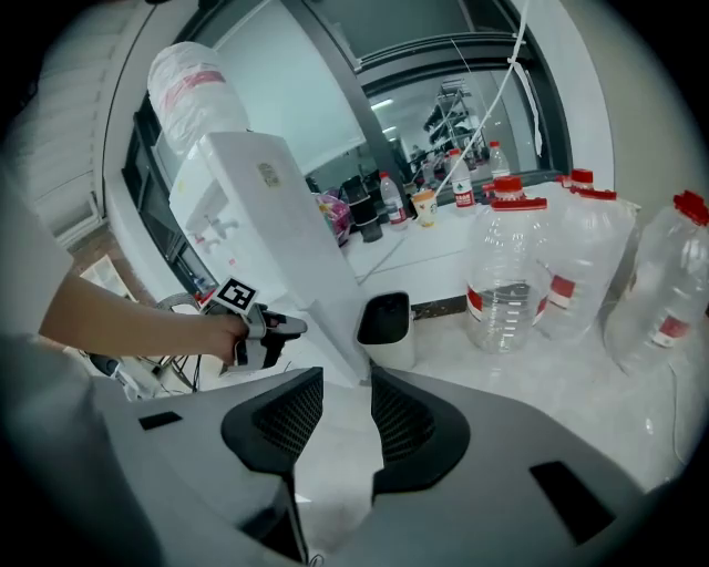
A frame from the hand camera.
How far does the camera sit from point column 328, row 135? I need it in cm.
around 65.9 cm
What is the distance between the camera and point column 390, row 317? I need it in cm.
around 64.3 cm
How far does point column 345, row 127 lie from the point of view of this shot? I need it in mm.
around 625 mm
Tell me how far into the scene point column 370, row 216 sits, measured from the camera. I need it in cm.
around 61.2 cm
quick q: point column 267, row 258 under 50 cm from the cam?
yes
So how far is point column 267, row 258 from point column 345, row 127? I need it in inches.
around 29.9 in
